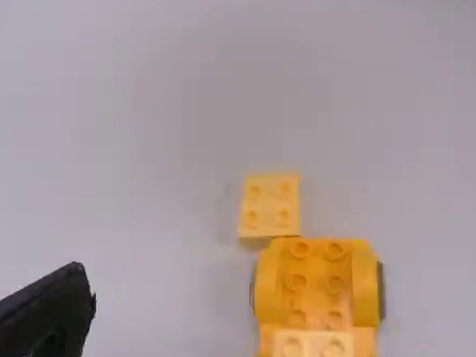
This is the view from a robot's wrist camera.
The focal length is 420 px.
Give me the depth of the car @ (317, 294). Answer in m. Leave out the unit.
0.192
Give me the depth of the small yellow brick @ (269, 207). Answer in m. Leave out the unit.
0.227
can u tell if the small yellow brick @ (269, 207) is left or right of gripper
left
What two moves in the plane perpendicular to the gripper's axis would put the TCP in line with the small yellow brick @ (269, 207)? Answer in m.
0.013 to the left, then 0.063 down
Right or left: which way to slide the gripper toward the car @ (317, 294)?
right
